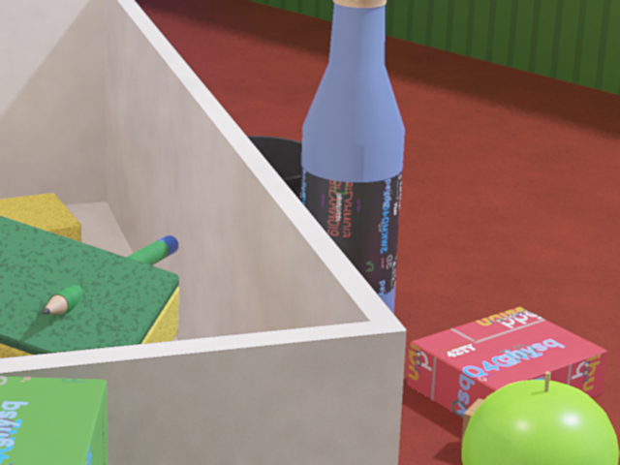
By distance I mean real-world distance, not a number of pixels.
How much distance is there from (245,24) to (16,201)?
0.653m

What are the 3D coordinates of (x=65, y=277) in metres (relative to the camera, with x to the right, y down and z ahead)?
(-0.108, 0.020, 0.694)

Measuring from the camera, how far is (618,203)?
1.215m

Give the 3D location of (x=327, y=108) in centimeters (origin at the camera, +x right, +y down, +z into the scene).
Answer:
(1.0, -7.1, 90.0)

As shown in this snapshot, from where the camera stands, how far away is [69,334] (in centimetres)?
66.9

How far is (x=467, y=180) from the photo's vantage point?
49.30 inches

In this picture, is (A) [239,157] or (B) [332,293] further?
(A) [239,157]

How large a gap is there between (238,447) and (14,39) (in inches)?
23.21

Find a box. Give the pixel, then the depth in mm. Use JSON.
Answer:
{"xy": [502, 359], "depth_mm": 889}

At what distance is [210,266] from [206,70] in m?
0.689

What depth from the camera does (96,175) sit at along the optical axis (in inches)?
45.78

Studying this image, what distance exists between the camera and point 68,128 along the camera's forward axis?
114.3cm

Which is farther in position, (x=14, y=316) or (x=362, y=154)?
(x=362, y=154)

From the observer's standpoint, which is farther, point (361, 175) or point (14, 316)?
point (361, 175)

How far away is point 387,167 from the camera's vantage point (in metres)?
0.908

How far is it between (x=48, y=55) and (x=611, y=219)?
1.429 ft

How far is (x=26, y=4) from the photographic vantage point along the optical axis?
3.610ft

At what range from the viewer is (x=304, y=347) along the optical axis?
0.582m
